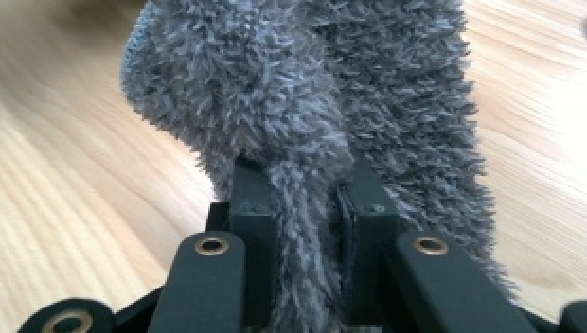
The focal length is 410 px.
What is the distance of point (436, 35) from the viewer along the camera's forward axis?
0.105 metres

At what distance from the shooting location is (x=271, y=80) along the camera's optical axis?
0.087m

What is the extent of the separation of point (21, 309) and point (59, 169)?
7.4 centimetres

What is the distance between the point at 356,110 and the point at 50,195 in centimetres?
17.6

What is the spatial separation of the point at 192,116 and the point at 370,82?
0.046m

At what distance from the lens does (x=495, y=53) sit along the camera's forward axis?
245mm

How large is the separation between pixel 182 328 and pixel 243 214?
0.027 m

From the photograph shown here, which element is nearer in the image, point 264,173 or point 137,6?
point 264,173

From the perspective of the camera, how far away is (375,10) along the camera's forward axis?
0.101 meters

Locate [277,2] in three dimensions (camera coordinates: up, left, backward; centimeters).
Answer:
(3.7, 0.4, -9.2)

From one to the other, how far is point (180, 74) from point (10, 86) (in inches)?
9.11

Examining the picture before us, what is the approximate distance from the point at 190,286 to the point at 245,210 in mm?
20

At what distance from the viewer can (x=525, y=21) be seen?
0.260m

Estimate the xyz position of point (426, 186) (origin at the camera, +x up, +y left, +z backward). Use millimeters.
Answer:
(-5, -35, -111)

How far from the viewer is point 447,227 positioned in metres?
0.113

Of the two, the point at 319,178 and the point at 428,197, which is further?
the point at 428,197

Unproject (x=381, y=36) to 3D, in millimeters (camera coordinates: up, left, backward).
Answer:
(32, -22, -104)

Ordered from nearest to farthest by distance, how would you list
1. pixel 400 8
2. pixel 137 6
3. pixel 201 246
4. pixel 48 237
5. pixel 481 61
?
pixel 201 246
pixel 400 8
pixel 48 237
pixel 481 61
pixel 137 6

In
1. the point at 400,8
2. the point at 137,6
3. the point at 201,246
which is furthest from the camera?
the point at 137,6

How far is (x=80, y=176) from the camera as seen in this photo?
0.692 feet

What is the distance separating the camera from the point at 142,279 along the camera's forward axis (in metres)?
0.179

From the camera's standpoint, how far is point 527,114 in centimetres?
22.0

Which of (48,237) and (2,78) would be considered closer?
(48,237)
